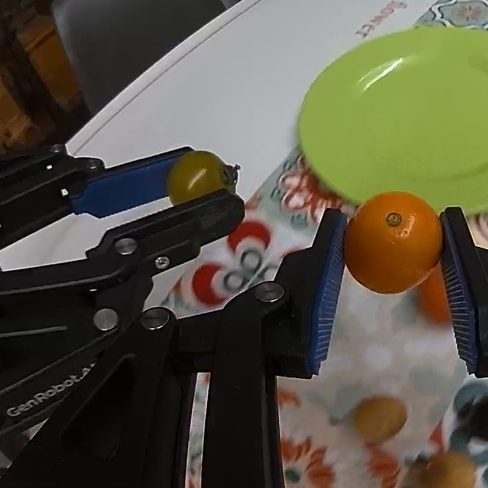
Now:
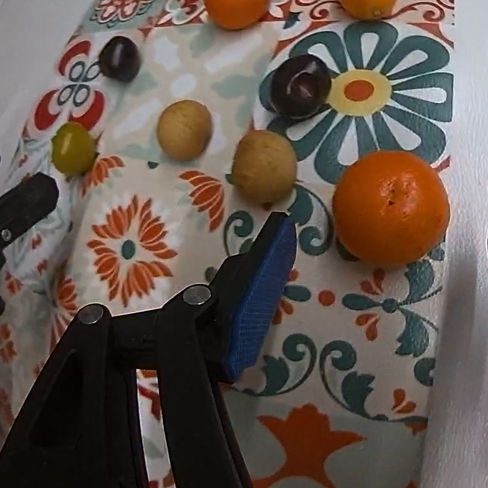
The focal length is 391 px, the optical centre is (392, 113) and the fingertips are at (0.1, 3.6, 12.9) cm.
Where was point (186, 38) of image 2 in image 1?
[387, 301]
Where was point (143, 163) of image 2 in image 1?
[324, 415]
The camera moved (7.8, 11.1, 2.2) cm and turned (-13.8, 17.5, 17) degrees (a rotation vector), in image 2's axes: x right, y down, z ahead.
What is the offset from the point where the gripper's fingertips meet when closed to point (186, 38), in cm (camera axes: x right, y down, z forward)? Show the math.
In image 1: (387, 301)
Lens distortion: too large to triangulate
Depth by eye: about 20.9 cm
Right of the camera: about -12.4 cm
Down from the camera: about -4.5 cm
From the fingertips = (right, down, depth) - fingertips = (-12.4, -4.5, 20.9) - (0.1, 3.6, 12.9) = (-12.5, -8.1, 8.0) cm
Between the fingers? no
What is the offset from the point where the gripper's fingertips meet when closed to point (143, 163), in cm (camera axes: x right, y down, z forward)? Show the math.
In image 1: (324, 415)
Lens distortion: too large to triangulate
Depth by eye: about 16.7 cm
Right of the camera: about -12.6 cm
Down from the camera: about 2.5 cm
From the fingertips = (right, down, depth) - fingertips = (-12.6, 2.5, 16.7) - (0.1, 3.6, 12.9) = (-12.7, -1.1, 3.8) cm
Between the fingers? no
